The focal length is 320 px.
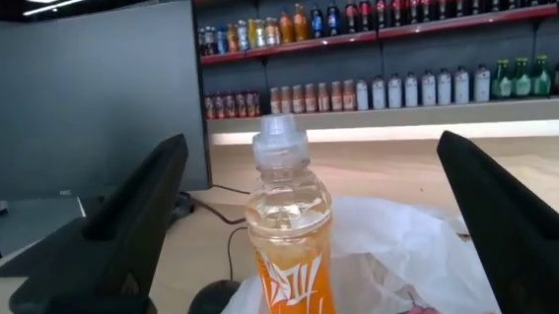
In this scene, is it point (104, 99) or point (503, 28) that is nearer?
point (104, 99)

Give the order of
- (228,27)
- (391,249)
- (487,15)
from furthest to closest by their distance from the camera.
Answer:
(228,27), (487,15), (391,249)

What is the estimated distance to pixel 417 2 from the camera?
65.47 inches

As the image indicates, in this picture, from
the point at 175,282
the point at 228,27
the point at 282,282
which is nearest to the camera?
the point at 282,282

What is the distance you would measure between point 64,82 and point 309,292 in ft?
1.729

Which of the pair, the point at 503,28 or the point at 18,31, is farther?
the point at 503,28

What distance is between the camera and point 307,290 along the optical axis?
0.781ft

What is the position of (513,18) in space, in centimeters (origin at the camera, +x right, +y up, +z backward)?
(115.2, 68.6, -154.8)

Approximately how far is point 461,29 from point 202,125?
1.796m

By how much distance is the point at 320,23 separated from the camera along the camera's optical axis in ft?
5.879

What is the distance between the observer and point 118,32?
0.507 meters

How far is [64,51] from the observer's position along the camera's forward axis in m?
0.529

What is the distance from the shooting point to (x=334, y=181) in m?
0.587

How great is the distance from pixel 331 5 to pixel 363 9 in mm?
205

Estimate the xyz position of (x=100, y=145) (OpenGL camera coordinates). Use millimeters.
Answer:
(-295, 19, -545)

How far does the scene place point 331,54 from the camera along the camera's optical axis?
2.013 meters

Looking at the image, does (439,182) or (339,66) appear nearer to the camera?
(439,182)

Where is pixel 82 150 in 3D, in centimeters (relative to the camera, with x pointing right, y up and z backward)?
(-32.8, 1.1, -55.3)

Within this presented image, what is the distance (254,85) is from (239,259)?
1790 mm

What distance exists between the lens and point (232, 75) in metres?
2.193

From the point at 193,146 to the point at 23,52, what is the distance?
32.3cm

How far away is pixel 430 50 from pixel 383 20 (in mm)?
349

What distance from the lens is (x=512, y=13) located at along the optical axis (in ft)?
5.064
